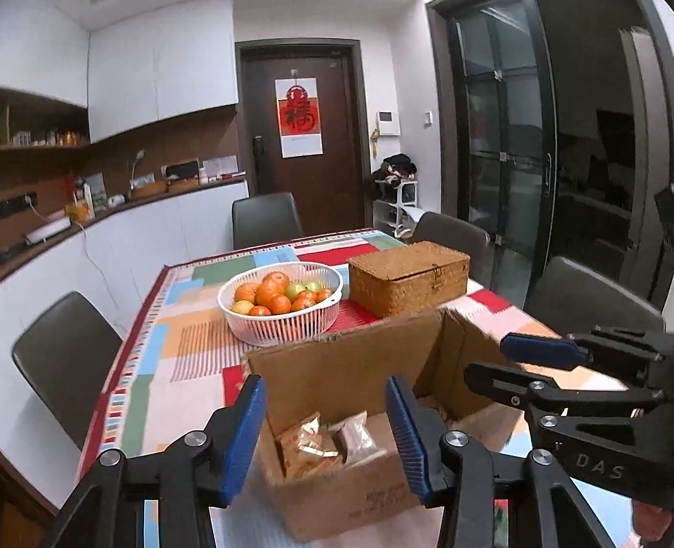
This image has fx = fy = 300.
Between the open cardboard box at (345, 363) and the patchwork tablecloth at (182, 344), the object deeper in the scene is the patchwork tablecloth.
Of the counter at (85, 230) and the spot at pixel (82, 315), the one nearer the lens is the spot at pixel (82, 315).
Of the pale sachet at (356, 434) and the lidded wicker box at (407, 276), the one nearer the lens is the pale sachet.
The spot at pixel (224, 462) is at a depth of 0.066 meters.
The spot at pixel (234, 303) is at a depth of 0.628 meters.
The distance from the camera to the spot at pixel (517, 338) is 0.163 meters.
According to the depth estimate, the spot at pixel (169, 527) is 0.039 meters from the camera.
